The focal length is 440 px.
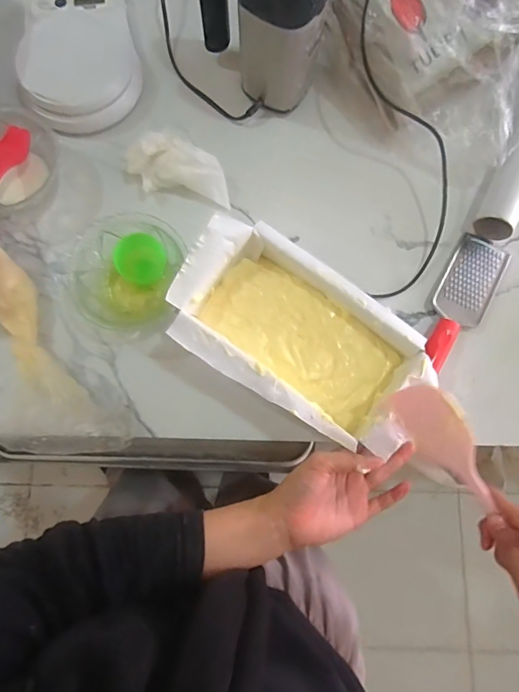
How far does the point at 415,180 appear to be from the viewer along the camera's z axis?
0.511 metres

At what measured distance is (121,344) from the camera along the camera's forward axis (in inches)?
18.65

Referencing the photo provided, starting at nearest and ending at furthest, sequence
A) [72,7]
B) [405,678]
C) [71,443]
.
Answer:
[71,443]
[72,7]
[405,678]

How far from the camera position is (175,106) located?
1.727ft

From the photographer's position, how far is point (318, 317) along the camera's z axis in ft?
1.406

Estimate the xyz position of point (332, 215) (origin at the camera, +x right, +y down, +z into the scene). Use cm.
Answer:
(8.4, -15.1, 51.6)

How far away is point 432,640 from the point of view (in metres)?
1.173

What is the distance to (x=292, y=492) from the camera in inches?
14.15

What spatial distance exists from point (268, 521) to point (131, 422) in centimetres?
18.2

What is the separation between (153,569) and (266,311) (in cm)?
24.6

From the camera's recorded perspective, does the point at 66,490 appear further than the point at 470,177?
Yes

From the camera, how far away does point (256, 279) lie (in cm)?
44.3

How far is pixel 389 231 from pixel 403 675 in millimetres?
1258

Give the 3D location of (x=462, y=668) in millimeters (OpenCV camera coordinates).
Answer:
(515, 821, 1111)

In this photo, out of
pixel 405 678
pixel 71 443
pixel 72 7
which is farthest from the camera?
pixel 405 678

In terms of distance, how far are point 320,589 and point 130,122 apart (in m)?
0.557

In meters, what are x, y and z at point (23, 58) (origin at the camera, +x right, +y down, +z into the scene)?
(-0.265, -0.323, 0.496)

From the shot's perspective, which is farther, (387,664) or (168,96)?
(387,664)

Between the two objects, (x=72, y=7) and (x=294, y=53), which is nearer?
(x=294, y=53)

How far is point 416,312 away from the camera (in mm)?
489

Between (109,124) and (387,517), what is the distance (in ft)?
3.976

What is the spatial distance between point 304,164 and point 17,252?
1.124ft

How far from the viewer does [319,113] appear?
53.2 cm
